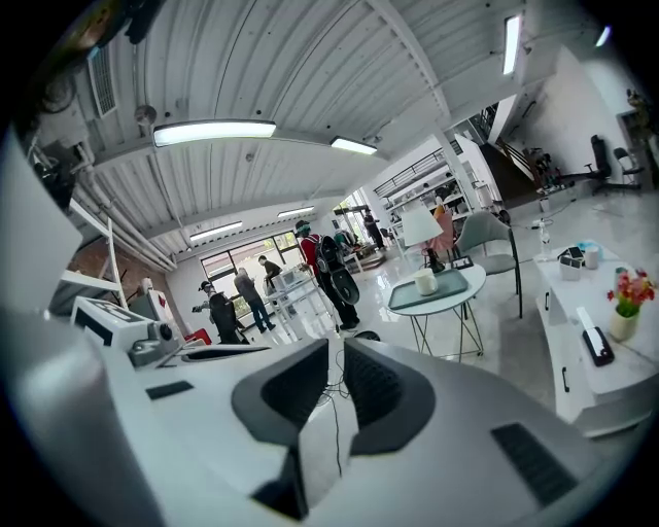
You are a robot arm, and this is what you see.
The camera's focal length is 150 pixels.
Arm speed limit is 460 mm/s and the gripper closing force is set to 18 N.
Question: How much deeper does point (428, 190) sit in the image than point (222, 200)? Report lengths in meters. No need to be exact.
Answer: Around 0.5 metres deeper.

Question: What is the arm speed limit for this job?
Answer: The arm speed limit is 460 mm/s.

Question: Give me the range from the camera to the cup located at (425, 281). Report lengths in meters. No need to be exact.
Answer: About 0.6 metres from the camera.

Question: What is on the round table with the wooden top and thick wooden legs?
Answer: The table's top is pale and its legs are thin metal; a tray is on it.

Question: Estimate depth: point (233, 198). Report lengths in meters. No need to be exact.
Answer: The camera is 2.7 metres from point (233, 198).

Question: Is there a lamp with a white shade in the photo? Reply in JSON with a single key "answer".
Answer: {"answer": "yes"}

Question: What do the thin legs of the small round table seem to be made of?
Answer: Dark metal wire

